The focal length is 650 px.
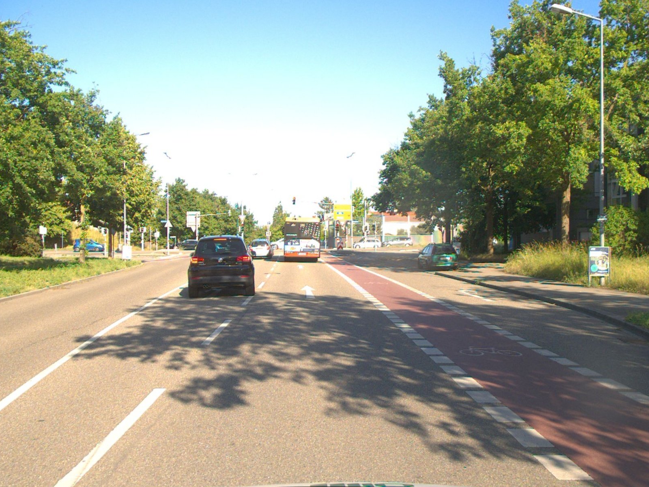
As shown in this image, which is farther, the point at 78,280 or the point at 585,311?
the point at 78,280

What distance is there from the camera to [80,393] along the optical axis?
6779mm

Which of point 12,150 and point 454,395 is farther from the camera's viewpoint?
point 12,150

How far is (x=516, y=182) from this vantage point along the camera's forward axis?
123 feet

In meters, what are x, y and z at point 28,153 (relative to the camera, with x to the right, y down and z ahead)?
(-10.54, -3.05, 23.33)

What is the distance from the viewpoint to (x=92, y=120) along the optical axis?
37001 millimetres

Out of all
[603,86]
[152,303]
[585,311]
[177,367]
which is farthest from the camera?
[603,86]

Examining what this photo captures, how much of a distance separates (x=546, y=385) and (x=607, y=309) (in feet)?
27.3

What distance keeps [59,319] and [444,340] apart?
8.30 meters

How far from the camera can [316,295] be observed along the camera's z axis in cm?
1876

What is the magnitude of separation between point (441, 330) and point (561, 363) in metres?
3.05

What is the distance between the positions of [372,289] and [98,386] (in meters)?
14.2

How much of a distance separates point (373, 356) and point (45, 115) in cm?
2145

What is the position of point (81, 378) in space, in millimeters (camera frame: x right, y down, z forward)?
(-2798, 1485, 7558)

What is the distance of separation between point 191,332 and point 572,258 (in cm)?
1787

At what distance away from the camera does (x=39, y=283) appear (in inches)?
915

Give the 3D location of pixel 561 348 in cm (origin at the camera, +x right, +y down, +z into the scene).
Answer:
(361, 152, 997)

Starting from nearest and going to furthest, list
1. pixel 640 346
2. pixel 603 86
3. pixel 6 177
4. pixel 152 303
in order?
pixel 640 346
pixel 152 303
pixel 6 177
pixel 603 86

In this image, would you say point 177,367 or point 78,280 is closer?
point 177,367

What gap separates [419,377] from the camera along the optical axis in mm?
7671

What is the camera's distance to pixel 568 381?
7541mm

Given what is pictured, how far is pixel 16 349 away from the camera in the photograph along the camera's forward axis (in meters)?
9.98

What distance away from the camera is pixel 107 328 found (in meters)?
12.1
